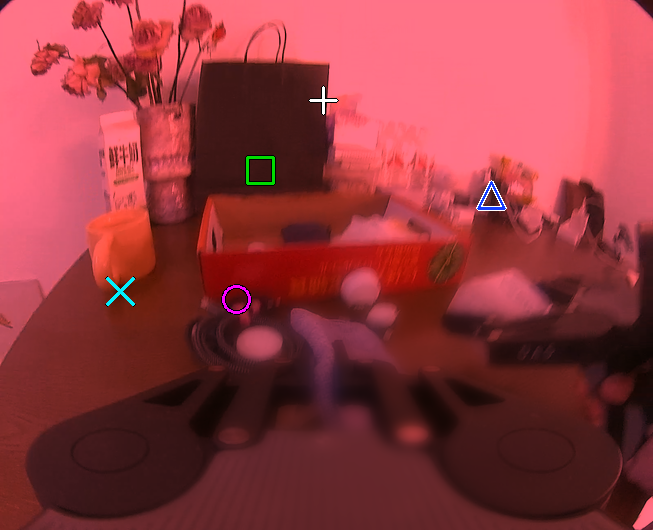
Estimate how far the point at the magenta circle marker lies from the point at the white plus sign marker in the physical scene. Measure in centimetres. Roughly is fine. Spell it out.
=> Forty-four centimetres
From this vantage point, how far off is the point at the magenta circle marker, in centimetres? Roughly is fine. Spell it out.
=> Thirty centimetres
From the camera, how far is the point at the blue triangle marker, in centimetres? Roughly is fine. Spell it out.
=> Eighty-two centimetres
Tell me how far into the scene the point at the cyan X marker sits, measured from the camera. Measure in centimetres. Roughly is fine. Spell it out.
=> Thirty-three centimetres
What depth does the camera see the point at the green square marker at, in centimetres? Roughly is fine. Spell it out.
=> Fifty-seven centimetres
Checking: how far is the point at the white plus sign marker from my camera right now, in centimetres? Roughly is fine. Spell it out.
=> Fifty-three centimetres
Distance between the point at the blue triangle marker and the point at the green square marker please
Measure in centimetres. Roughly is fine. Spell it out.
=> Sixty-nine centimetres
